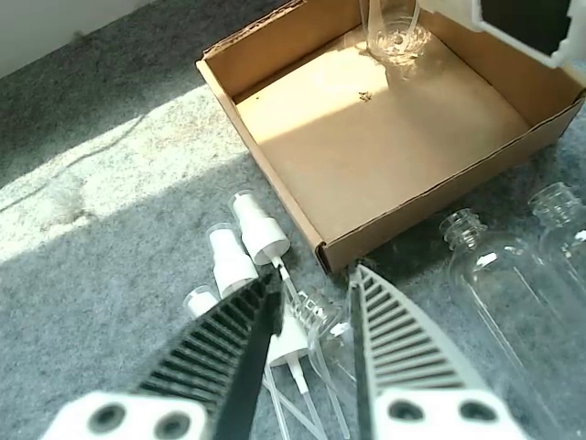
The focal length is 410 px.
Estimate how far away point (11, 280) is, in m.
0.271
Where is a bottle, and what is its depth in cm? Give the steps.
Position in the image: (522, 302)
Edge pixels: (488, 343), (568, 291)
Span in pixels = √((568 − 488)² + (343 − 291)²) = 95 px
Actual span ≈ 4.6 cm
Depth = focal length × actual span ÷ span in pixels = 410 × 4.6 ÷ 95 = 19.9 cm
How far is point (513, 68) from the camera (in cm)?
22.6
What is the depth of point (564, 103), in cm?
20.4
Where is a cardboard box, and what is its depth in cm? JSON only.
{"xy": [363, 150], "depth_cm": 25.1}
